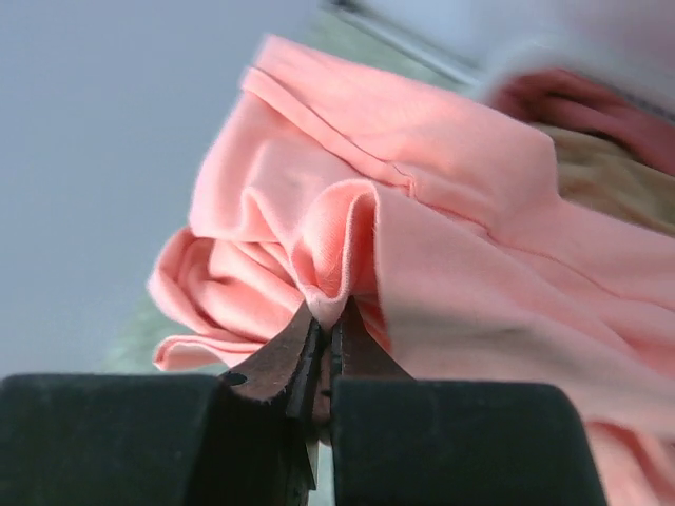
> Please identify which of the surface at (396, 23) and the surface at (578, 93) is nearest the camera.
The surface at (578, 93)
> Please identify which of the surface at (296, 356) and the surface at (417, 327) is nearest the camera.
The surface at (296, 356)
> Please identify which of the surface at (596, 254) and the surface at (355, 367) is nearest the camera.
The surface at (355, 367)
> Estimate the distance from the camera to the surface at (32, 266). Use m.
0.574 metres
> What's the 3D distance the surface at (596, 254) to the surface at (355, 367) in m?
0.154 metres
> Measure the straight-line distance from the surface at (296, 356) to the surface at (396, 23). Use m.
0.545 metres
